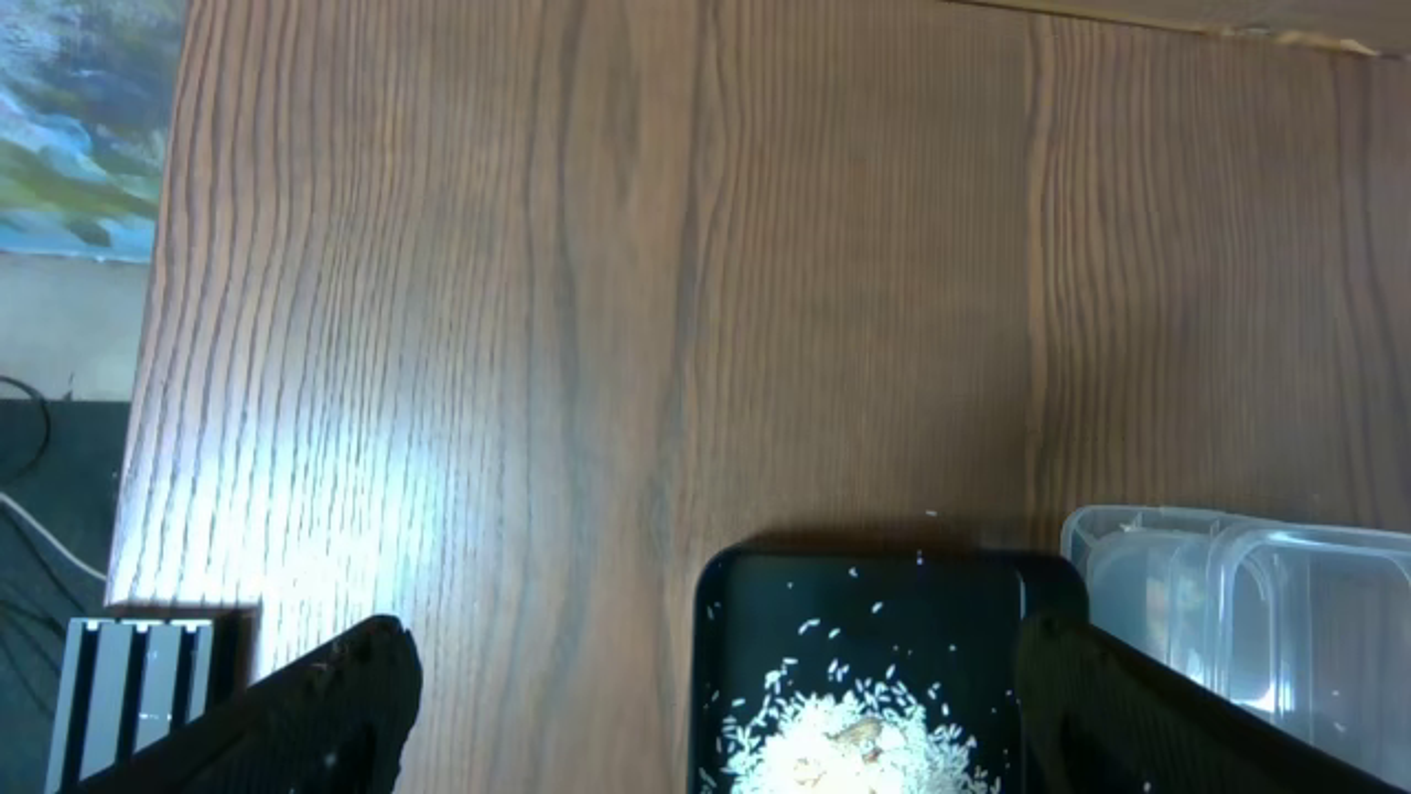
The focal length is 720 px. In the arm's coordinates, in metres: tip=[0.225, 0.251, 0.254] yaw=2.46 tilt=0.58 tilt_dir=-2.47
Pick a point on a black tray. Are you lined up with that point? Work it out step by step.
Black tray: pixel (957, 598)
Going straight down, the gripper lands at: (633, 524)
Gap right in the image ≈ 0.167 m
Gap up in the image ≈ -0.038 m
Image right, in the arm's axes = (cos(yaw), sin(yaw)) = (cos(2.46), sin(2.46)) = (-0.777, 0.630)
Image up, in the arm's axes = (-sin(yaw), cos(yaw)) = (-0.630, -0.777)
Move = gap right * image right + gap up * image up = 0.167 * (-0.777, 0.630) + (-0.038) * (-0.630, -0.777) = (-0.106, 0.135) m
New position = tip + move = (0.225, 0.251) + (-0.106, 0.135) = (0.119, 0.386) m
Length of the move = sqrt((-0.106)^2 + 0.135^2) = 0.172 m
Lined up (within 0.02 m)? 0.172 >= 0.02, so no
